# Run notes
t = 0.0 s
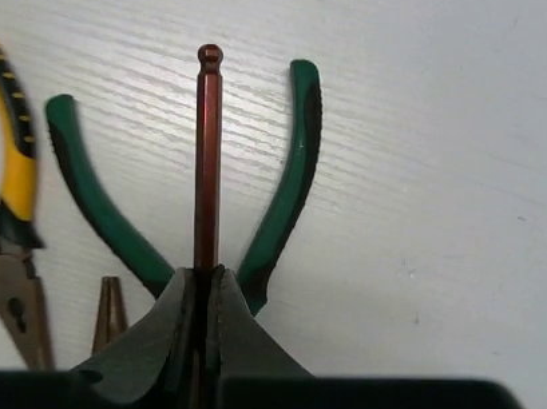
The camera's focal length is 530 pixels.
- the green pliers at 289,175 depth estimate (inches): 9.1
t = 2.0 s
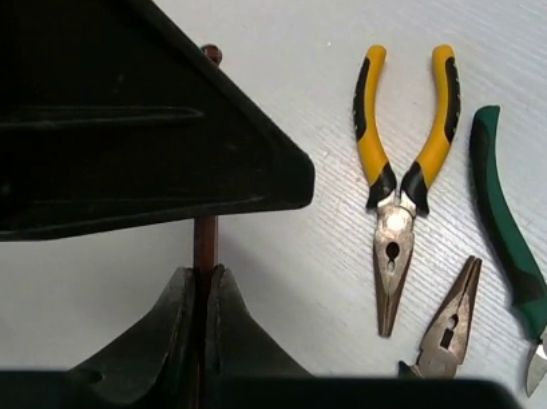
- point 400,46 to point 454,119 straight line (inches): 2.4
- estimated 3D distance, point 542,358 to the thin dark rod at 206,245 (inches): 8.0
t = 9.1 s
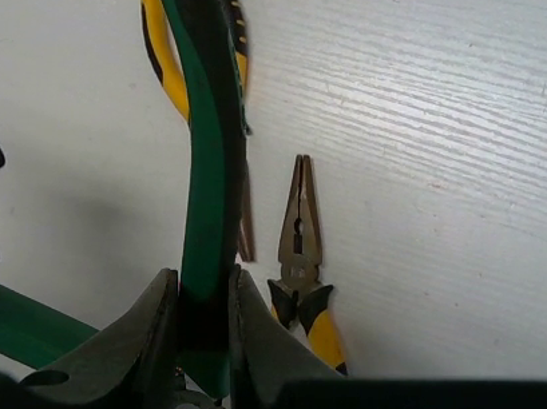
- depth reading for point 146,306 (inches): 4.3
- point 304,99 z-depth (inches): 11.0
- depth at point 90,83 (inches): 12.7
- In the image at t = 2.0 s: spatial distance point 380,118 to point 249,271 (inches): 4.7
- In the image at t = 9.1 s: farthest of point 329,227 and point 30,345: point 329,227
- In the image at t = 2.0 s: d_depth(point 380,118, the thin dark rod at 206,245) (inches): 7.0
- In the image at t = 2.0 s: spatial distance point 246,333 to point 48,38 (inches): 2.8
